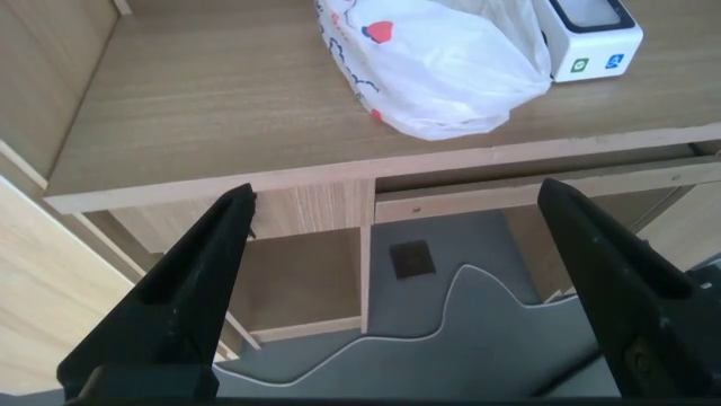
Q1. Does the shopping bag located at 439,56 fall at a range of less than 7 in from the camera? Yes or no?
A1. No.

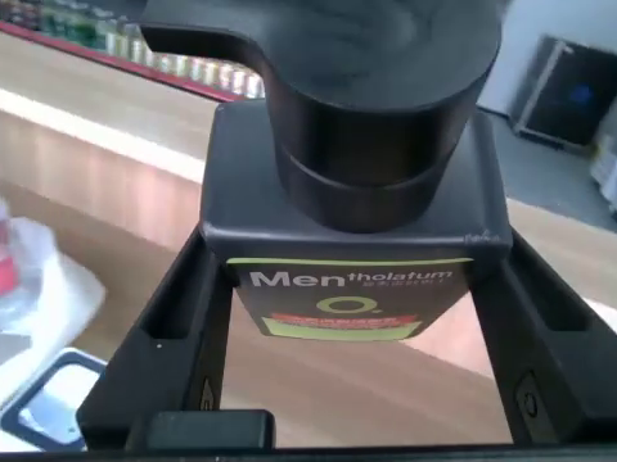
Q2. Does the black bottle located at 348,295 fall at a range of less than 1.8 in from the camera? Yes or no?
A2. No.

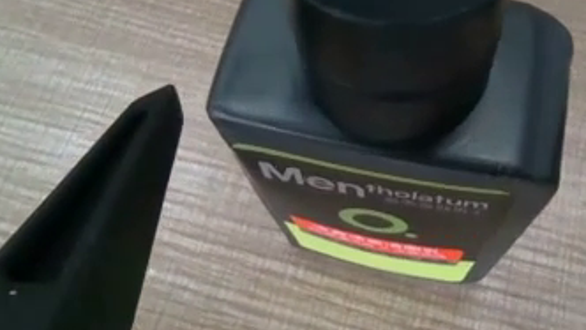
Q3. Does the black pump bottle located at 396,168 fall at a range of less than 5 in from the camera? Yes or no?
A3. Yes.

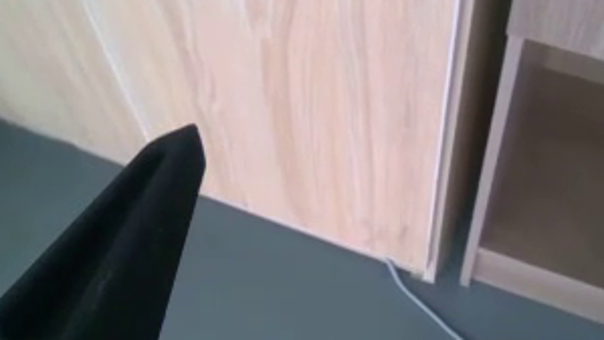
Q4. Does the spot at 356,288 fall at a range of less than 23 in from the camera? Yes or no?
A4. No.

